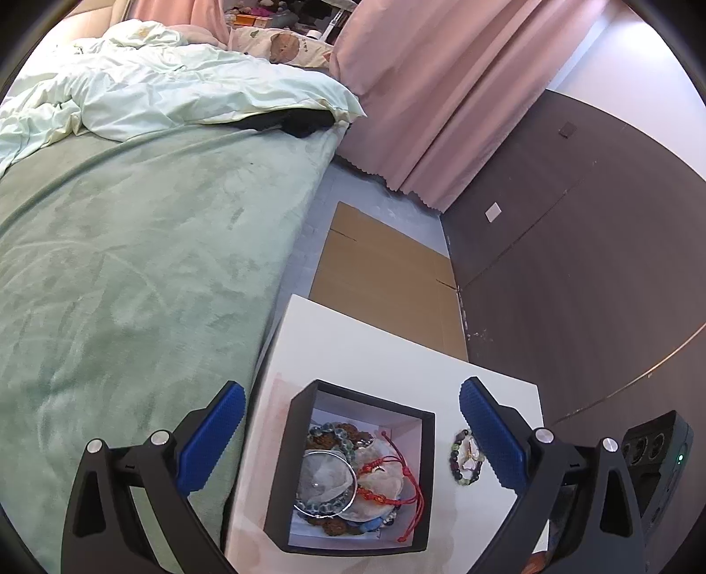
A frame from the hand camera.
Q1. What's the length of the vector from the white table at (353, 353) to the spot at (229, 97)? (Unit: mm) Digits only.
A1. 519

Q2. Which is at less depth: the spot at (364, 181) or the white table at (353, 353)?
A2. white table at (353, 353)

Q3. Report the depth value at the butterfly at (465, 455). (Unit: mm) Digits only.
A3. 260

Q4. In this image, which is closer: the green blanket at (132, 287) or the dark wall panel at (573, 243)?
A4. green blanket

